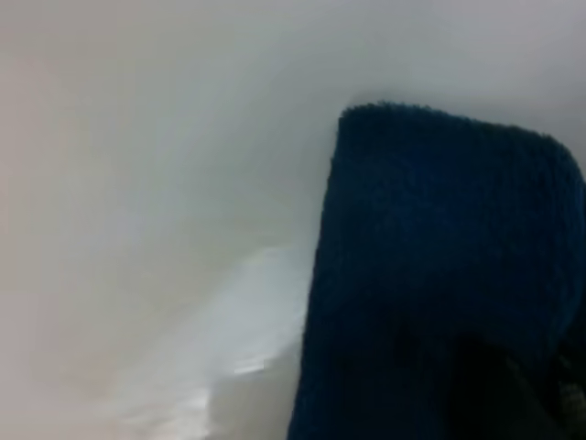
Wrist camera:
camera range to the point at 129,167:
5 inches
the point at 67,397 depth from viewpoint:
5 inches
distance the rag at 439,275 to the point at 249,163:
2 inches
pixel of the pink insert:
pink insert not found
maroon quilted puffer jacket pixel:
no maroon quilted puffer jacket in view
